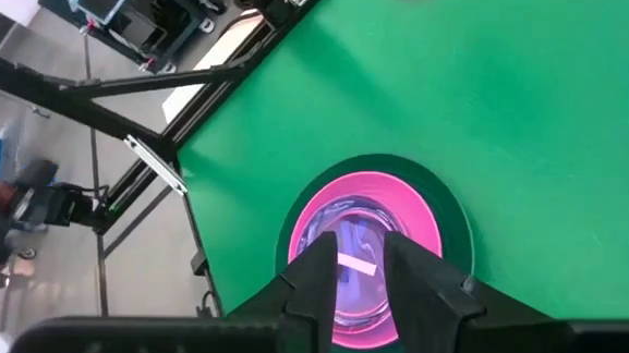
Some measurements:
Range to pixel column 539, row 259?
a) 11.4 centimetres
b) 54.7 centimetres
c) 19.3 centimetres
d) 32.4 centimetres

d

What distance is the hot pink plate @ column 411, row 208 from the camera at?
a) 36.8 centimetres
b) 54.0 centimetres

a

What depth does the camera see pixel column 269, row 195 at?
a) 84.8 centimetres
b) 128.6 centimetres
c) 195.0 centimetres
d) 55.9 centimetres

d

